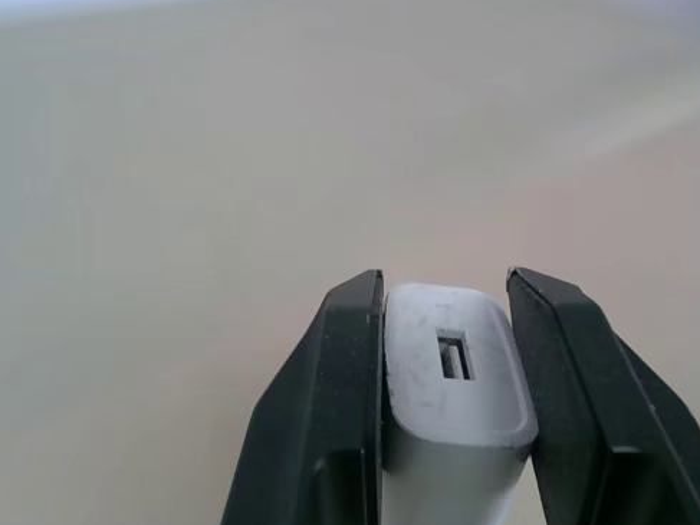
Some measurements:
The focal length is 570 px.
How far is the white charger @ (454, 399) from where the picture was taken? 80 millimeters
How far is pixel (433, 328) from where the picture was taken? 93 millimeters
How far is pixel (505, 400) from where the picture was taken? 81 millimeters
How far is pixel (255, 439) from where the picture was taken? 66 millimeters
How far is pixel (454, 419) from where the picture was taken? 77 millimeters
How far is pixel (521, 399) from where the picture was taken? 81 millimeters
